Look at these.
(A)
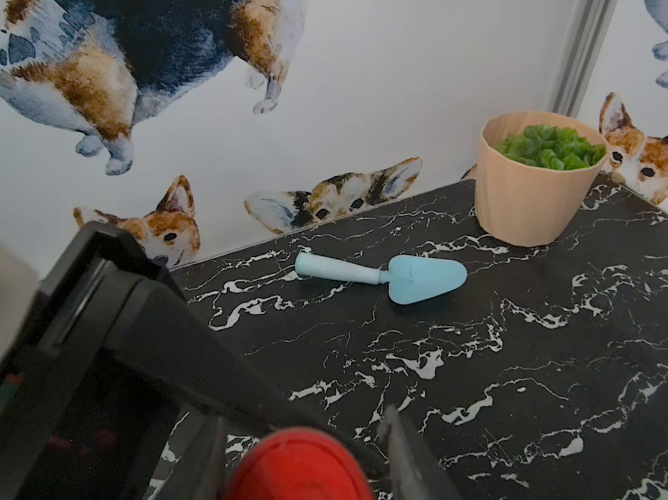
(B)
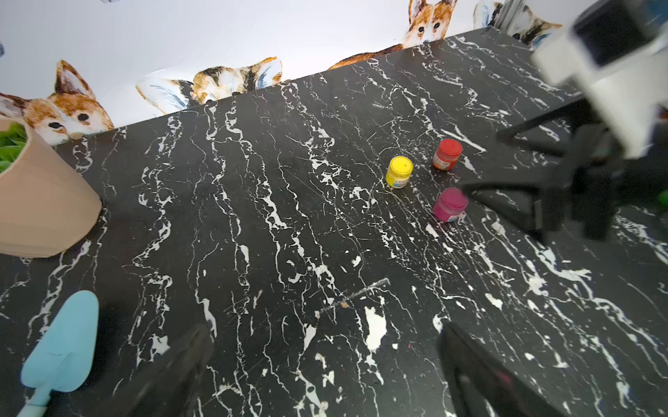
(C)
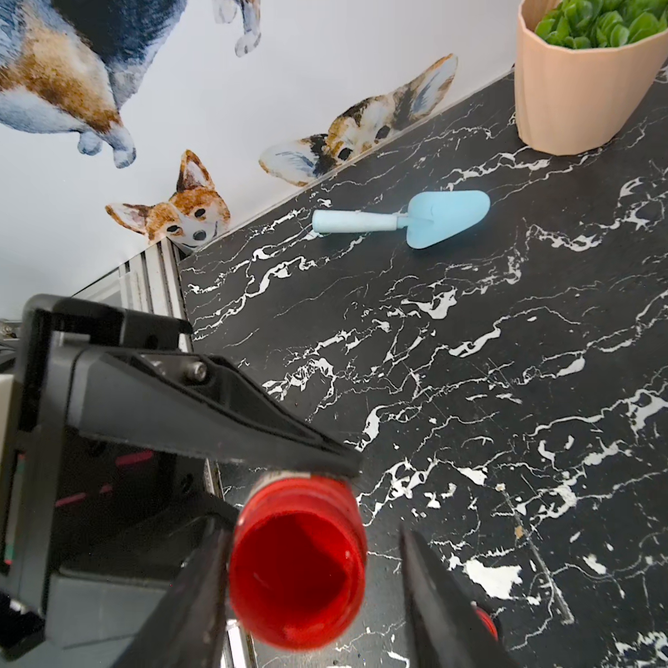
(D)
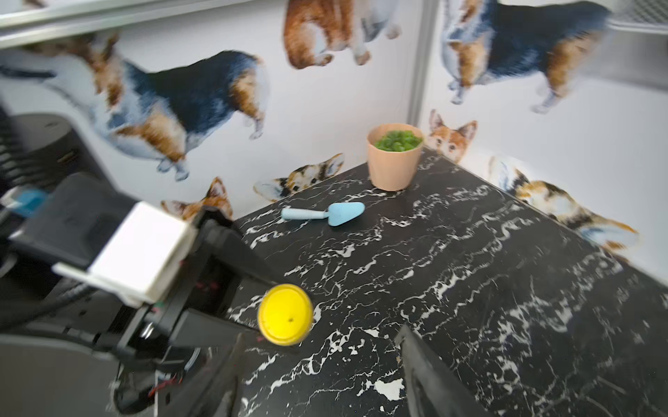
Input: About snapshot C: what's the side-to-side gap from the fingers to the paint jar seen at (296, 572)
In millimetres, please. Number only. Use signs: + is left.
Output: 5
